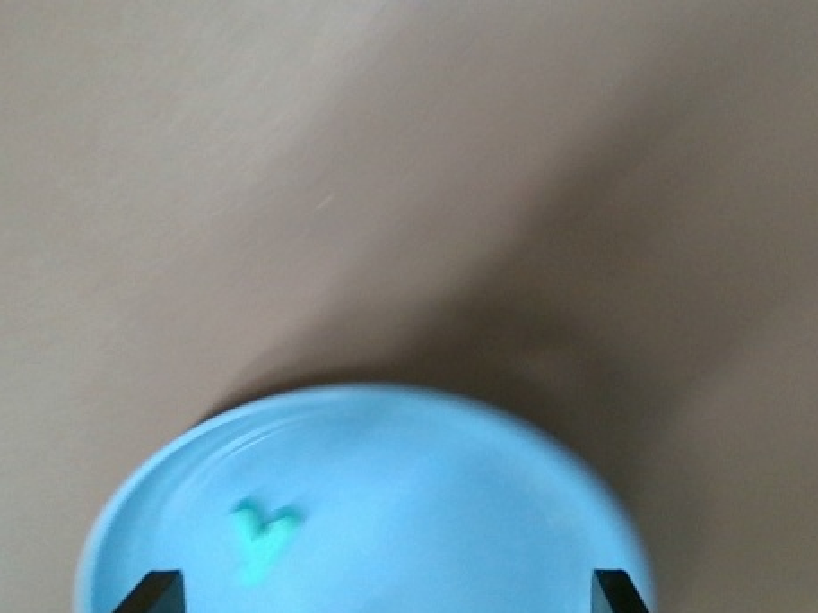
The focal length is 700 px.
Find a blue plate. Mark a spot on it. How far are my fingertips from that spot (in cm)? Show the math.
Where the fingertips would meet: pixel (390, 586), depth ≈ 16.4 cm
Blue plate: pixel (386, 549), depth ≈ 25.4 cm
Forward = object depth - fingertip depth = 25.4 - 16.4 = 9.0 cm
Right of the fingertips ≈ -0.7 cm
Down from the fingertips ≈ 2.0 cm
Total distance = sqrt(forward^2 + right^2 + down^2) = sqrt(9.0^2 + (-0.7)^2 + 2.0^2) = 9.2 cm
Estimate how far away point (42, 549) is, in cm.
26.1
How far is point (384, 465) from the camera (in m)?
0.240
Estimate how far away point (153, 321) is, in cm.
23.0
